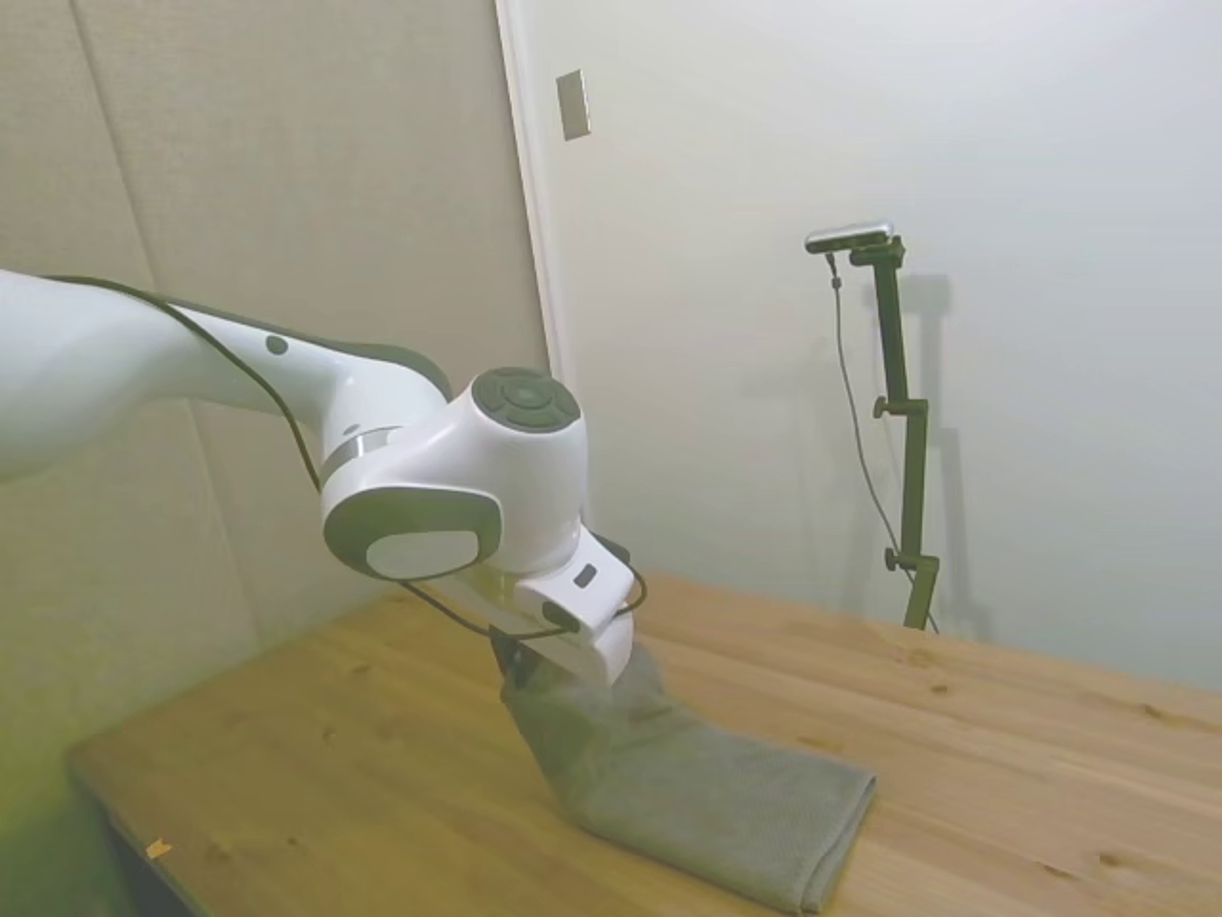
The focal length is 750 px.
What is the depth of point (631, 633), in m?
0.599
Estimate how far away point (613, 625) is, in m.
0.574
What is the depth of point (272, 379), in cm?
49.4
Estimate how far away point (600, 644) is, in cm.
56.2
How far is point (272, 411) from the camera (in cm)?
51.5
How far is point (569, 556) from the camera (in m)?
0.554
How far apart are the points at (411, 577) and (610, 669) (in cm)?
18.5
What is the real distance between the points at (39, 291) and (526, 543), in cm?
30.4
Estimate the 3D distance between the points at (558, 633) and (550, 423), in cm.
20.9
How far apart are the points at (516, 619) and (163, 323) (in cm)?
33.5
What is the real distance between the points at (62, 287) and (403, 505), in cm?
20.7
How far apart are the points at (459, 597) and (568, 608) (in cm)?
14.3
